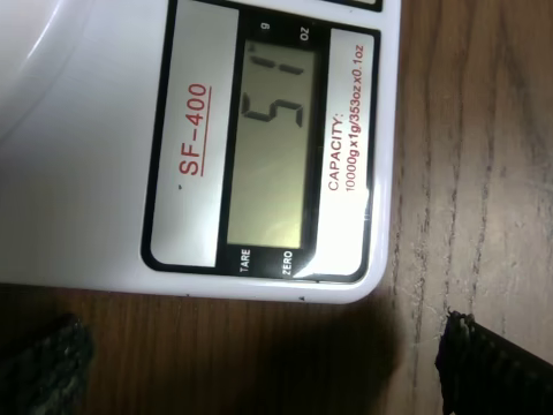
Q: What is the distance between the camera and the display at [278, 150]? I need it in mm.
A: 96 mm.
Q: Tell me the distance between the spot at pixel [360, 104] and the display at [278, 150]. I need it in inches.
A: 1.0 in.
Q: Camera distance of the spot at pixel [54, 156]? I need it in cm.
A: 8.5 cm.
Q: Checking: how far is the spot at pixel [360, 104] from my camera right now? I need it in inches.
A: 4.0 in.
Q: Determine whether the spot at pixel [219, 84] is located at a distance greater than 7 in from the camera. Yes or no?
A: No.
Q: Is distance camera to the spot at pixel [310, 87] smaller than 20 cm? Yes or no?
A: Yes.
